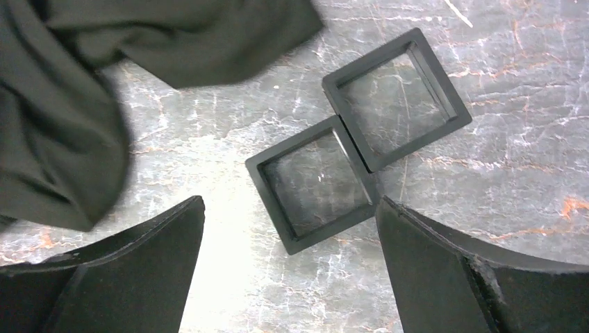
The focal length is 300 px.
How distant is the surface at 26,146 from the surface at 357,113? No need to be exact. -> 9 inches.
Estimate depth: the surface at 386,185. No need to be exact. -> 8 inches.
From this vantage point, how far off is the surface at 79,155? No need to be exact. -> 9 inches.
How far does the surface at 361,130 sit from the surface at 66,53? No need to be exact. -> 9 inches.
